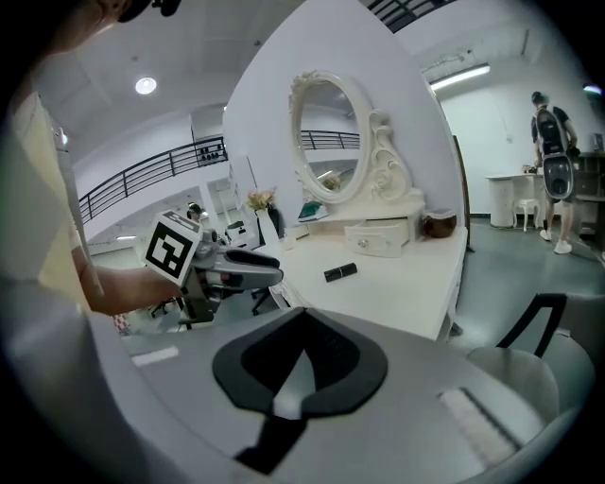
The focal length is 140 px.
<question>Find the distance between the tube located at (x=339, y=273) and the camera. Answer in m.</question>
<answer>0.304 m</answer>
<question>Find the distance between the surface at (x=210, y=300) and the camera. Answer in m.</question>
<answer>0.177 m</answer>
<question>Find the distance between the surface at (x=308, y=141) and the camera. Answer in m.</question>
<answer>0.754 m</answer>
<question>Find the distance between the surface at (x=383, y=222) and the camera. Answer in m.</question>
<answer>0.398 m</answer>
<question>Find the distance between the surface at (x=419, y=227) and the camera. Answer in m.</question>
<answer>0.343 m</answer>
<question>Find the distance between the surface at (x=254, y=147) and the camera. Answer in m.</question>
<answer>1.443 m</answer>
